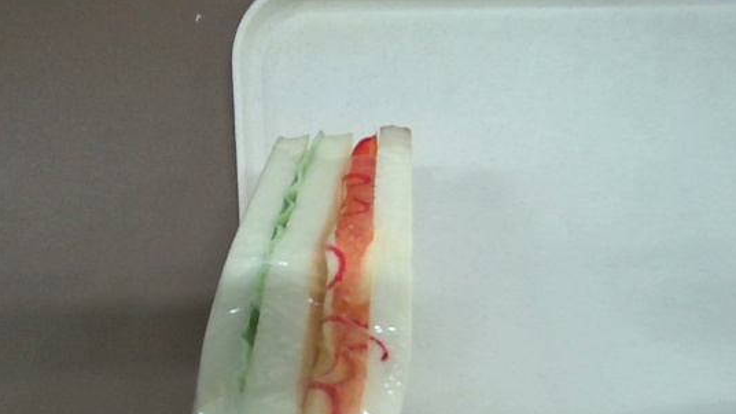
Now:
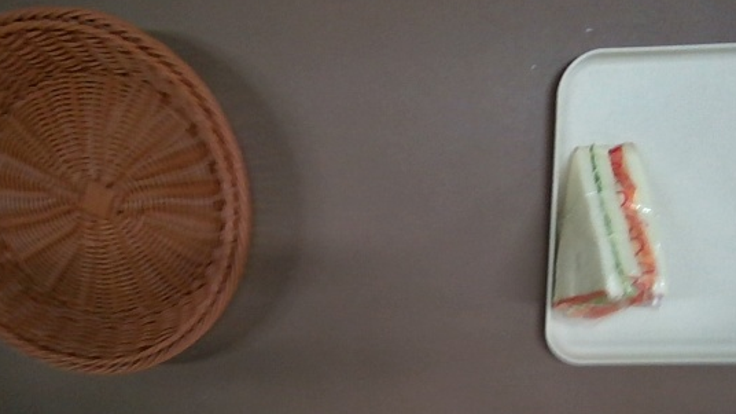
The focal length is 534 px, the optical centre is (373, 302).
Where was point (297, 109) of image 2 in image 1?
out of view
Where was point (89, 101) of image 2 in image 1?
out of view
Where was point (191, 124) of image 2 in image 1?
out of view
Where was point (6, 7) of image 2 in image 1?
out of view
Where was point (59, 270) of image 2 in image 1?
out of view
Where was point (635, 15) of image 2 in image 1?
out of view
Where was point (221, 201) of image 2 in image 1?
out of view
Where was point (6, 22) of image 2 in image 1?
out of view
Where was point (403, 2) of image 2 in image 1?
out of view
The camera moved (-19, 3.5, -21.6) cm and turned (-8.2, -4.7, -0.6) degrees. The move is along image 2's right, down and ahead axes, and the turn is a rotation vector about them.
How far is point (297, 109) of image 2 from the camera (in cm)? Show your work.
Same point in image 1: out of view, so can't triangulate
Depth ≈ 45.7 cm
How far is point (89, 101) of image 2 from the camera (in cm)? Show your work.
Same point in image 1: out of view, so can't triangulate
Depth ≈ 45.6 cm
